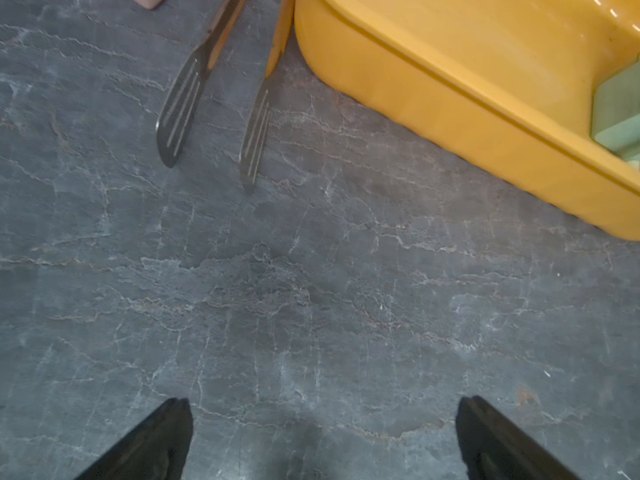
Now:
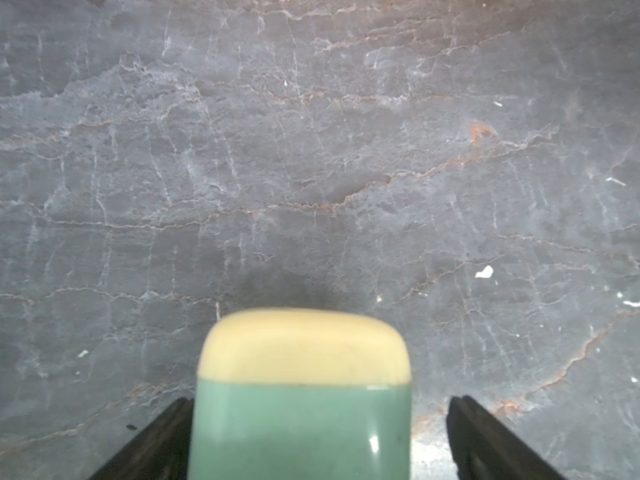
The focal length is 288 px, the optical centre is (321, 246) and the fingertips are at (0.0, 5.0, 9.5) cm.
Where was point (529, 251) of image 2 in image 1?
out of view
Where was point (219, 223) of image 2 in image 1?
[292, 430]
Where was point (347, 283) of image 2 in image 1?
out of view
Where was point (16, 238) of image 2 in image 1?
[121, 401]
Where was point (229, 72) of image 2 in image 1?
[339, 284]
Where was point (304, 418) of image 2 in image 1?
out of view
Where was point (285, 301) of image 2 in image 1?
out of view
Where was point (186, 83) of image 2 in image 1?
[301, 285]
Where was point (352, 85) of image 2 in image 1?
[434, 323]
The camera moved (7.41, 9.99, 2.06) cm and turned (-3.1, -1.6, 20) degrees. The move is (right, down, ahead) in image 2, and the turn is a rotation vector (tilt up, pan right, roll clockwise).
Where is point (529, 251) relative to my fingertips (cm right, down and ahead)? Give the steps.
Match in image 1: out of view, so can't triangulate
Depth ≈ 17.1 cm
Right of the camera = (x - centre x) · depth / focal length = (529 - 321) · 17.1 / 288 = 12.4 cm
Down from the camera = (y - centre y) · depth / focal length = (251 - 246) · 17.1 / 288 = 0.3 cm
Offset = (right, down, depth) - fingertips = (12.4, 0.3, 17.1) - (0.0, 5.0, 9.5) = (12.4, -4.7, 7.6) cm
If I closed now, would that point be between the fingertips? no
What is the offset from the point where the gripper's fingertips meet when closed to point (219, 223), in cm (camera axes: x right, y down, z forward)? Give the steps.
Match in image 1: (292, 430)
Lens distortion: small
Corrected for the turn = (292, 430) rotated by (3.1, 1.6, -20) degrees = (361, 407)
Parallax in y = 407 - 223 = 184 px
Pixels from centre = 407 - 246 = 161 px
Depth = (focal length · move down - pixels from centre · move ahead) / parallax = (288 · 9.99 - 161 · 2.06) / 184 = (2877.12 - 331.66) / 184 = 2545.46 / 184 = 13.8 cm
Right of the camera = (x - centre x) · depth / focal length = (219 - 321) · 13.8 / 288 = -4.9 cm
Down from the camera = (y - centre y) · depth / focal length = (223 - 246) · 13.8 / 288 = -1.1 cm
Offset = (right, down, depth) - fingertips = (-4.9, -1.1, 13.8) - (0.0, 5.0, 9.5) = (-4.9, -6.1, 4.3) cm
If I closed now, would that point be between the fingertips? no
